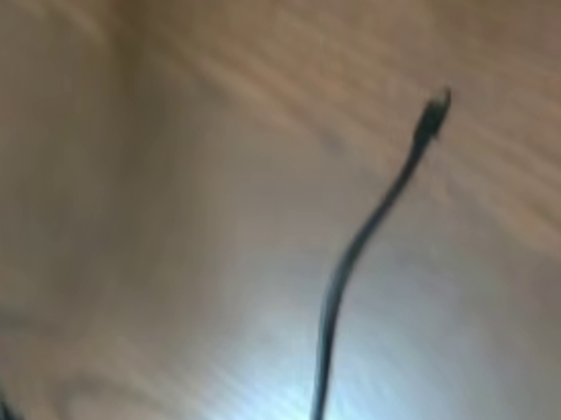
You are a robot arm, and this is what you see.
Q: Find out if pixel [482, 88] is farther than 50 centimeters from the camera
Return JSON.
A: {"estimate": false}
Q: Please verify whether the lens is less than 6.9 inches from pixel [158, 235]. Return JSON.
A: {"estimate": false}
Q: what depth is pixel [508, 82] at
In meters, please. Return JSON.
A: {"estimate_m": 0.350}
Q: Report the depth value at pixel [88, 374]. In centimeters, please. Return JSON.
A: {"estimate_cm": 43.6}
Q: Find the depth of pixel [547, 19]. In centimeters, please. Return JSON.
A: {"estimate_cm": 34.5}
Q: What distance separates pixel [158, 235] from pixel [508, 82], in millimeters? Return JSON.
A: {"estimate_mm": 231}
